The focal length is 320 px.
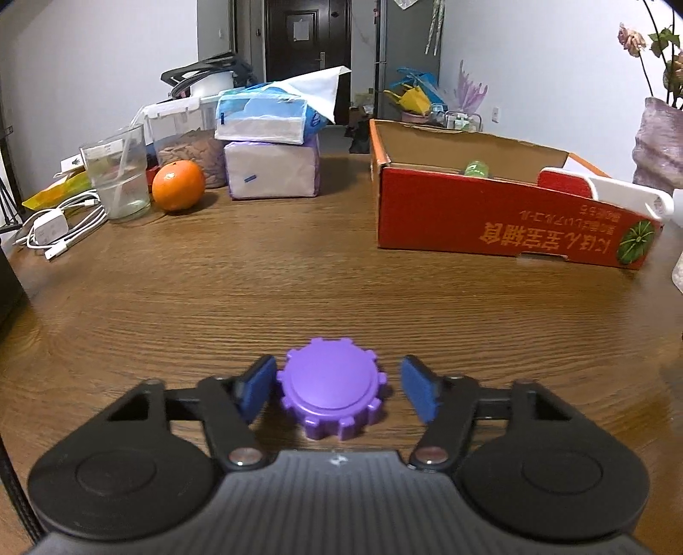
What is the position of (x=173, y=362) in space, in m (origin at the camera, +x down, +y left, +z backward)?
(0.047, 0.100, -0.170)

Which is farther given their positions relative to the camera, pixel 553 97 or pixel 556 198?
pixel 553 97

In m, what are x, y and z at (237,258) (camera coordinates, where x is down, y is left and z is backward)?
(-0.021, 0.084, -0.254)

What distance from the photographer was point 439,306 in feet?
0.691

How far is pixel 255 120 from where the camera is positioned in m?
0.294

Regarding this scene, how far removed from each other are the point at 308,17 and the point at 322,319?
4.762 metres

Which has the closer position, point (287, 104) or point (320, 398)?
point (320, 398)

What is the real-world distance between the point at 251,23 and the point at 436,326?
4.386 meters

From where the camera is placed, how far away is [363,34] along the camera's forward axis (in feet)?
11.137

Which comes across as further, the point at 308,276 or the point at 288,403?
the point at 308,276

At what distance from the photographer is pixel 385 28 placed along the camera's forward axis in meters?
2.083

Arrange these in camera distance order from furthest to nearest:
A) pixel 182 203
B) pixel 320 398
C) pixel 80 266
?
pixel 182 203
pixel 80 266
pixel 320 398

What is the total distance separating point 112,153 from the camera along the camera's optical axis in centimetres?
27.1

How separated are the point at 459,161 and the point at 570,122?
981 millimetres

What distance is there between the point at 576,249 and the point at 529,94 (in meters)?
1.414

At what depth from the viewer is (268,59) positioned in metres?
3.565

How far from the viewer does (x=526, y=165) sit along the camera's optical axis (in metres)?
0.410

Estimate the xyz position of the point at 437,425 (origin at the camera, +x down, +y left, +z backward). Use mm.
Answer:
(35, -25, -73)

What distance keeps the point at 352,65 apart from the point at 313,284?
462.5 centimetres

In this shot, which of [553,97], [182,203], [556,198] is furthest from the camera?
[553,97]

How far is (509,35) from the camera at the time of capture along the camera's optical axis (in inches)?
44.76

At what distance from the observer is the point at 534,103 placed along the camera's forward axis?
1105 millimetres

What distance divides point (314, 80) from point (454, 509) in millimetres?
396
